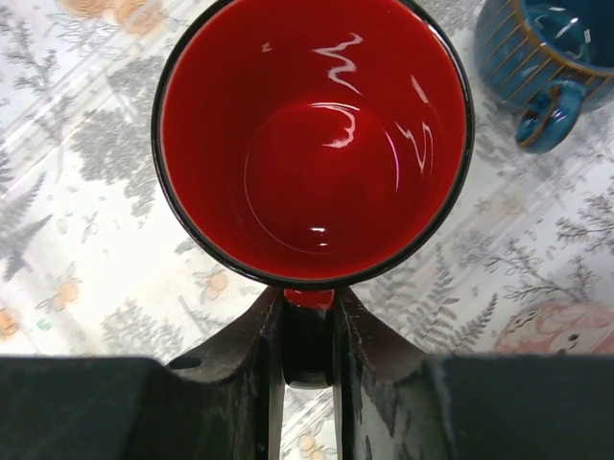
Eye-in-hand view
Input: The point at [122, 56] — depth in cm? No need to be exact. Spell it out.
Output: Twenty-seven centimetres.
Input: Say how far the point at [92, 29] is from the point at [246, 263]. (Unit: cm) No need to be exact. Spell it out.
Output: Twenty-four centimetres.
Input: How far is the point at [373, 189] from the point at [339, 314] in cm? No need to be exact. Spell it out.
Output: Seven centimetres.
